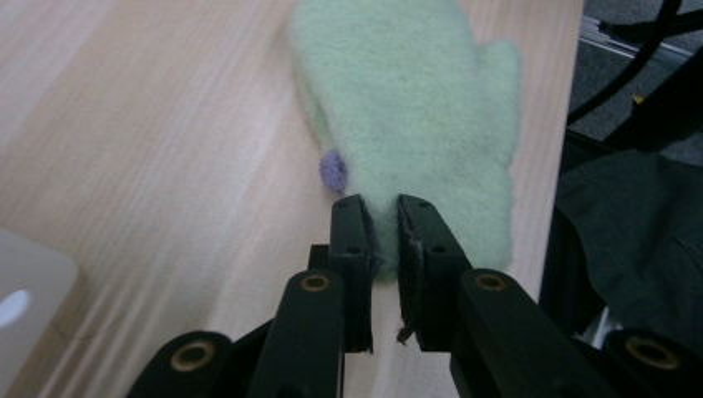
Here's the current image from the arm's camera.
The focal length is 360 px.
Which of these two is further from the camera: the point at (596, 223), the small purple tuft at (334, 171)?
The point at (596, 223).
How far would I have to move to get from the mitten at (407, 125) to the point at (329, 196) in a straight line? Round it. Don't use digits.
Four centimetres.
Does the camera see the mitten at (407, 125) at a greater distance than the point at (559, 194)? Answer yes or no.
No.
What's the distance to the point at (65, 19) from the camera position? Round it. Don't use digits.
Fourteen centimetres.
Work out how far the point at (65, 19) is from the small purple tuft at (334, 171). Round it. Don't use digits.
Thirteen centimetres.
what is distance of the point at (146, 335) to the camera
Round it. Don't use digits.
Eleven centimetres.
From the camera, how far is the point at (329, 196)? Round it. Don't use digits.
Thirteen centimetres.
